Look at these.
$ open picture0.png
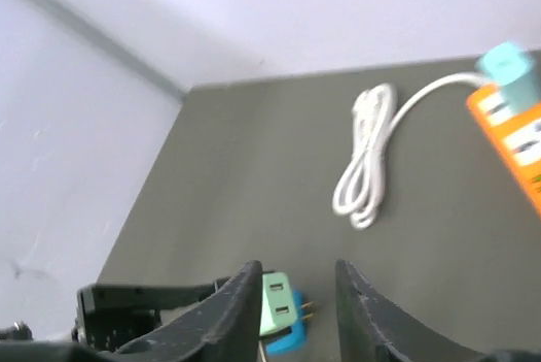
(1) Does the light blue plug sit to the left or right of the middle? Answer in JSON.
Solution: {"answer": "right"}
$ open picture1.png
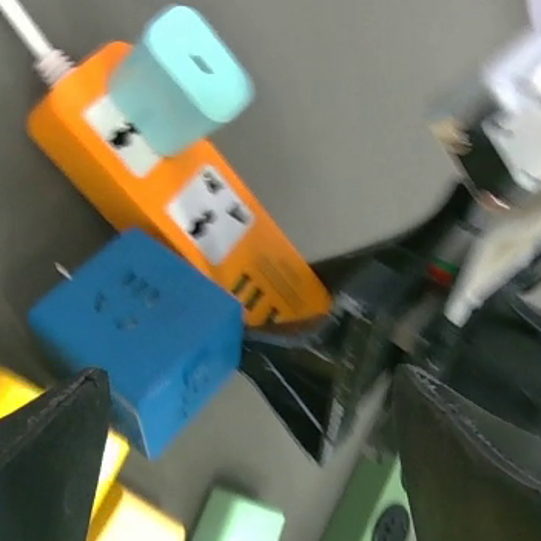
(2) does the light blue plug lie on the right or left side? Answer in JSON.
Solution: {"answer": "left"}
